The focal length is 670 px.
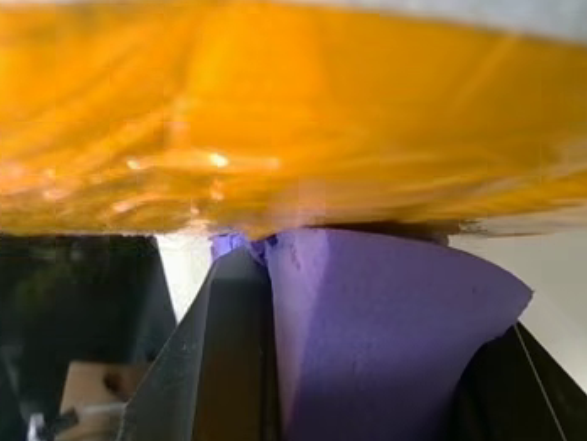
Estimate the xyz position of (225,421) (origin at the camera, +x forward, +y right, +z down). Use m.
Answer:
(0.060, -0.006, 0.018)

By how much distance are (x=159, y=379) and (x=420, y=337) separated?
1.04 inches

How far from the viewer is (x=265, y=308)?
0.233 ft

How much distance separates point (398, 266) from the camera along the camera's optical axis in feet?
0.21

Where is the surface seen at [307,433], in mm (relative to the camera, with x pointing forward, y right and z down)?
(66, 1, 21)

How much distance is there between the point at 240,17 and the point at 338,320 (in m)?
0.03

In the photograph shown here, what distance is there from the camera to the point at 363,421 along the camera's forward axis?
6.7cm

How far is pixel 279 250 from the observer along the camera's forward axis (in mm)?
71

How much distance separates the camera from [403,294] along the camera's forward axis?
6.4 cm

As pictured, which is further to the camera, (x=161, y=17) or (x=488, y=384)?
(x=488, y=384)

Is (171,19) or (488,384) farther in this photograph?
(488,384)

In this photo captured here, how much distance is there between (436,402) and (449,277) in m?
0.01

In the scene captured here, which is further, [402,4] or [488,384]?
[488,384]

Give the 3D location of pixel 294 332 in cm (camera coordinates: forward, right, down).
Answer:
(6.5, 0.0, 1.1)

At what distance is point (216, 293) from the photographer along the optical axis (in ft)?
0.24

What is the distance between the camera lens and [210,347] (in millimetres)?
66

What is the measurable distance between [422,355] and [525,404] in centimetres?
1.1

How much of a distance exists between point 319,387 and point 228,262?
2.0cm

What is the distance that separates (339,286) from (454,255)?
0.01 m

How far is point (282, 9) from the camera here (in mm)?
44

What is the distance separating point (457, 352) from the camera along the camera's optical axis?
0.222 ft
